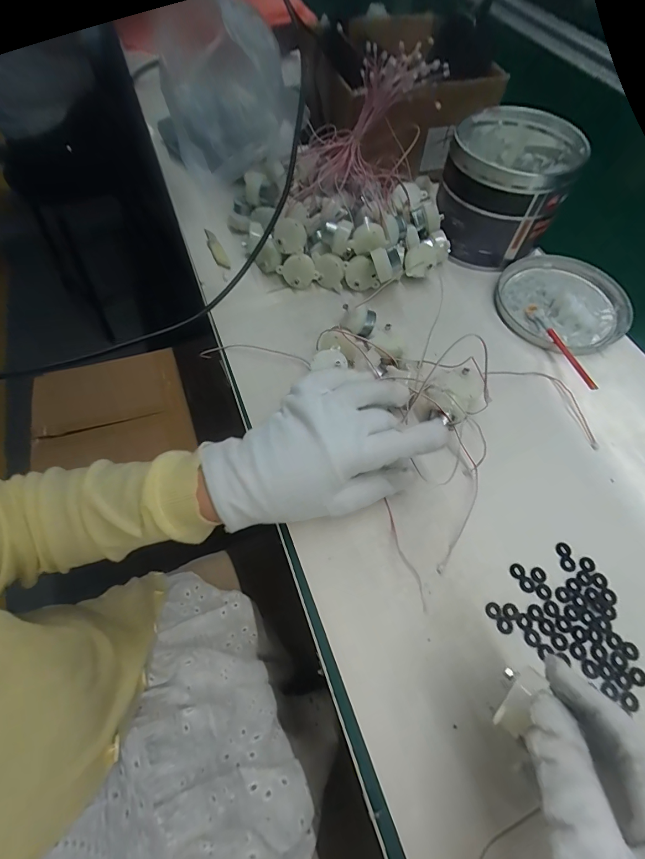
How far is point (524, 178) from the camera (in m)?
0.36
